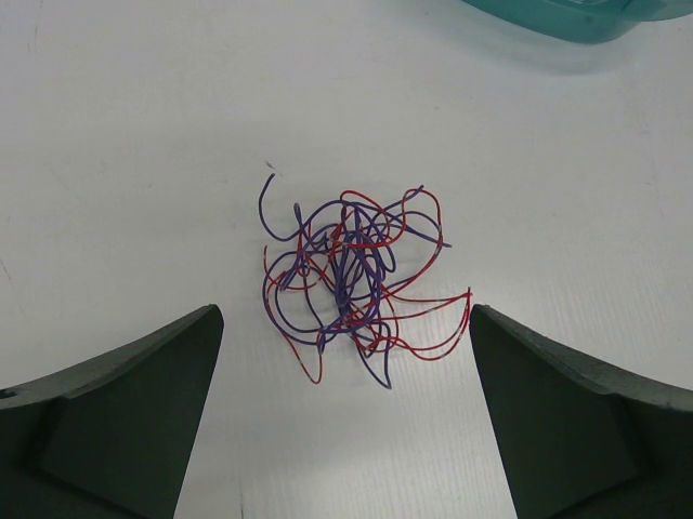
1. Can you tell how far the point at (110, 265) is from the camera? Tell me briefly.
Roughly 27.9 centimetres from the viewpoint.
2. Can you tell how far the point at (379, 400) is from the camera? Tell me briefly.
Roughly 28.0 centimetres from the viewpoint.
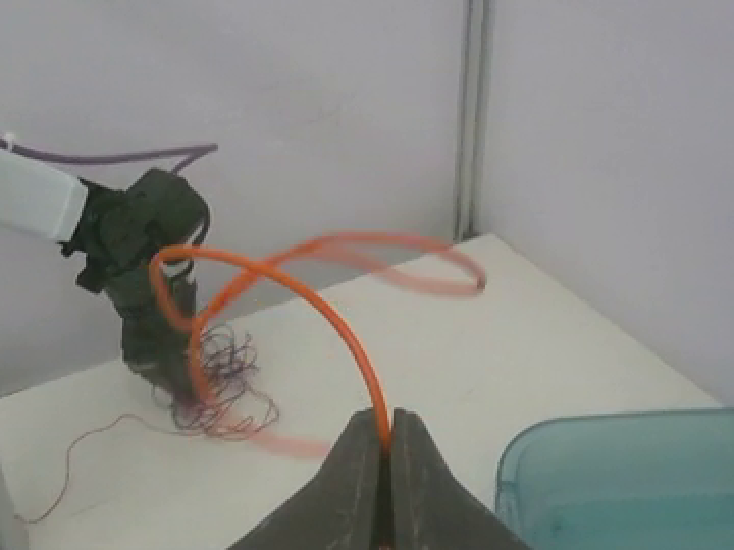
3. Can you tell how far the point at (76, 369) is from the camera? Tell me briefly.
Roughly 99.2 centimetres from the viewpoint.
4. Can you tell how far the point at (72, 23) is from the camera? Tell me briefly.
Roughly 80.6 centimetres from the viewpoint.
